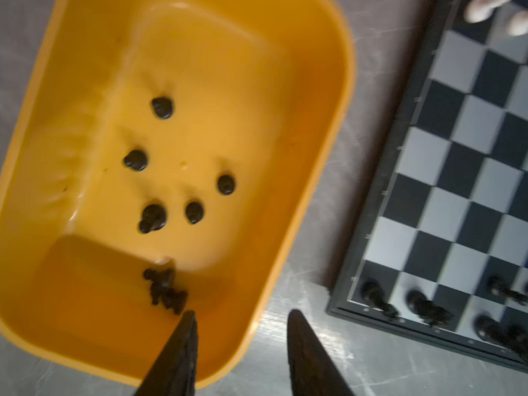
Question: Which way is the yellow plastic tray at pixel (x=213, y=30) from the hand, and how far along each of the hand's axes in cm? Digits only. Count right and up and forward as positive.
Answer: -2.1, 9.4, 16.8

Question: Should the TCP slide left or right to align with the chessboard at pixel (x=481, y=268)?
Answer: right

Question: How deep is the chessboard at pixel (x=481, y=268) relative to the fingertips, in the gripper's pointing direction in cm? Digits only.
Answer: 10.3

